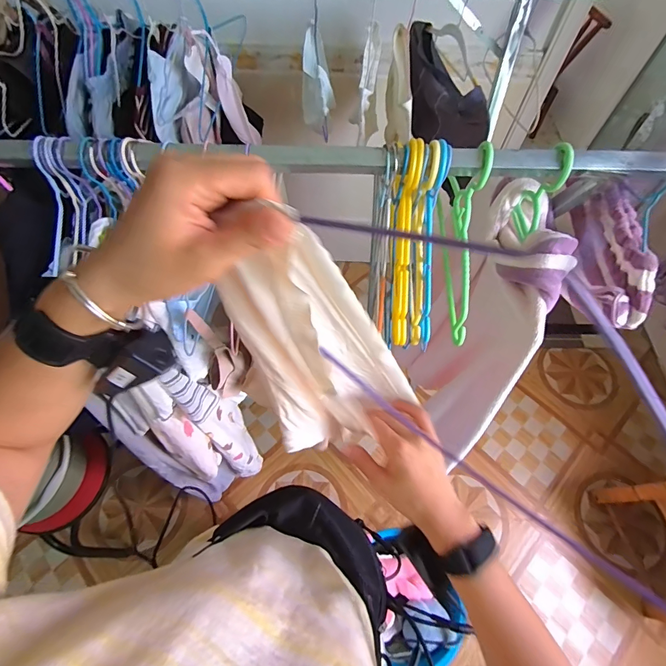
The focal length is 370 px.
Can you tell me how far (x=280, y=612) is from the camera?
0.933ft

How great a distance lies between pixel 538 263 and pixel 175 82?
85.4 centimetres

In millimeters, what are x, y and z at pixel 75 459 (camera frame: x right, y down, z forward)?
(-679, 334, 984)

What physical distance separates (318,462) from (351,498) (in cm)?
18.1

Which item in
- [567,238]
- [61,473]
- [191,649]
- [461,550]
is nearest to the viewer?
[191,649]

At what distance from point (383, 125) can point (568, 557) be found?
1512 mm

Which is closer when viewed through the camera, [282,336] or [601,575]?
[282,336]

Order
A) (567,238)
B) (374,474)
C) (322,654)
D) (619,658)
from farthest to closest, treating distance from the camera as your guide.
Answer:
(619,658) > (567,238) > (374,474) > (322,654)

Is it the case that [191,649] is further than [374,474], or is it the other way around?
[374,474]

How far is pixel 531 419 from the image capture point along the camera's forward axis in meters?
1.514

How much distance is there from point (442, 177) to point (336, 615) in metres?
0.495

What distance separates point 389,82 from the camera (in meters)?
1.022

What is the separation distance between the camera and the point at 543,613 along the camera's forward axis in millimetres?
1219

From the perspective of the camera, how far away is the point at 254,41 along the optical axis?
106.6 centimetres

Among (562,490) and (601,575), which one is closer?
(601,575)

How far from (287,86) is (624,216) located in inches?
41.57

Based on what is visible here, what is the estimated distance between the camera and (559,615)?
3.968 ft

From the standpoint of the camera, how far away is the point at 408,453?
1.234ft

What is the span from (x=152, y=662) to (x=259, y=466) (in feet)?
3.707

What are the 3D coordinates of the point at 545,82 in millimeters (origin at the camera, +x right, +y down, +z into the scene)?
(656, -772, 1152)

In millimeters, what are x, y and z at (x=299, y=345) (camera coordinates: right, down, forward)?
(-26, 9, 287)

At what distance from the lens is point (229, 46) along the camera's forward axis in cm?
90.8

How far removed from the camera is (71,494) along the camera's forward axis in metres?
0.998
